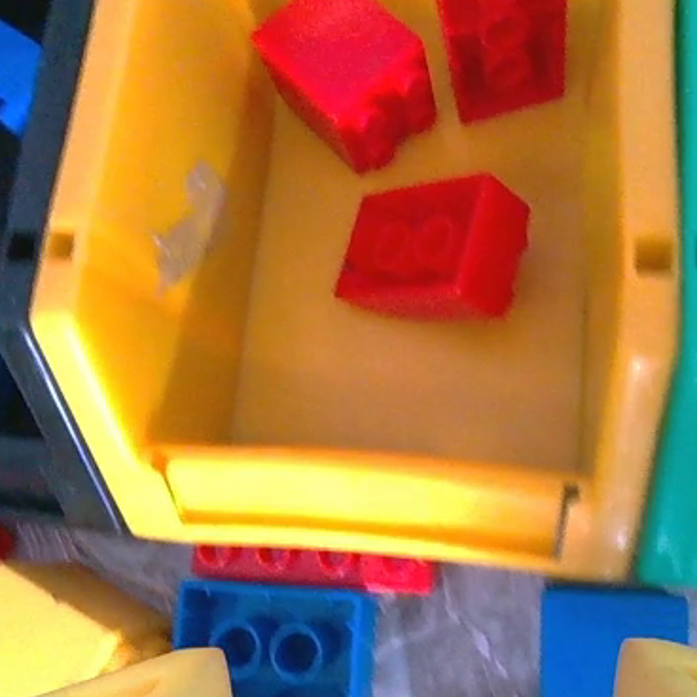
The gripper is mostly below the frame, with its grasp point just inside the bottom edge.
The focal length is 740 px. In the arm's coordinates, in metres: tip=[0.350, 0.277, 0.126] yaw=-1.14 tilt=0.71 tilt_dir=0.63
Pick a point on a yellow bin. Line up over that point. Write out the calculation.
Yellow bin: pixel (250, 410)
Spot straight below the gripper: (491, 632)
Error right in the image: about -0.066 m
Error up in the image: about 0.062 m
Image right, in the arm's axes = (cos(yaw), sin(yaw)) = (cos(-1.14), sin(-1.14)) = (0.418, -0.909)
Image up, in the arm's axes = (-sin(yaw), cos(yaw)) = (0.909, 0.418)
Move = error right * image right + error up * image up = -0.066 * (0.418, -0.909) + 0.062 * (0.909, 0.418) = (0.029, 0.086) m
Goal = tip + move = (0.350, 0.277) + (0.029, 0.086) = (0.379, 0.363) m
Distance to move = sqrt(0.029^2 + 0.086^2) = 0.091 m
Already lined up (within 0.02 m)? 0.091 >= 0.02, so no
